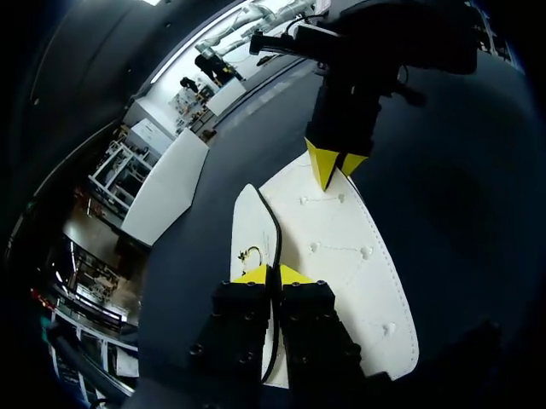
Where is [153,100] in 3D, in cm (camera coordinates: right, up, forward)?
(-359.2, 309.4, 388.2)

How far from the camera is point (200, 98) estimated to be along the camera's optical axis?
412.6 centimetres

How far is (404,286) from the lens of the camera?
10.6cm

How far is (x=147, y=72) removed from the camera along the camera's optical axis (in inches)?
117.08

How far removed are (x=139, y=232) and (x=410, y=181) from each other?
0.74 metres

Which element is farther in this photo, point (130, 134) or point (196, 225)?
point (130, 134)

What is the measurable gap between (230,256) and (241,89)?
1.39 meters

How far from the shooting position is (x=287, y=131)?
1.221 ft

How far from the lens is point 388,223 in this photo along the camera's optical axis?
14.6cm

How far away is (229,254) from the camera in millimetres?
263

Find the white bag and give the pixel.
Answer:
(340, 256)

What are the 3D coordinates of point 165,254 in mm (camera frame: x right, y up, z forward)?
(-302, -146, 432)

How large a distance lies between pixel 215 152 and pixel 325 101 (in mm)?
606

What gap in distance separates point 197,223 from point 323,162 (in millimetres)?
345

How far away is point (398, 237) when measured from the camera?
0.13m

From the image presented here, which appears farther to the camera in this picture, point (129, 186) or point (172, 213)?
point (129, 186)

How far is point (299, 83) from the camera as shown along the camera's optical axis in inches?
21.85
